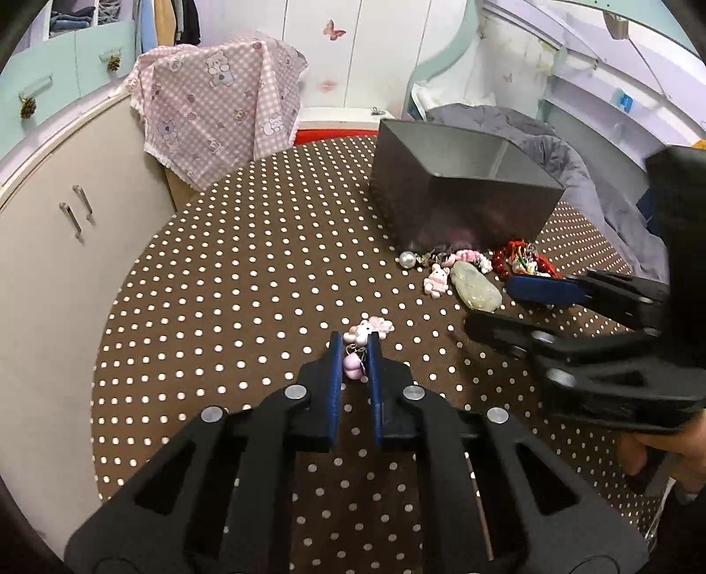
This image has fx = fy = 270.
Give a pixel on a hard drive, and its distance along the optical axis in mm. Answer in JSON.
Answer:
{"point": null, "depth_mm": null}
Estimate the camera's range to the pink charm keychain at (356, 349). (in mm) Answer in JSON.
Answer:
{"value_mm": 128}
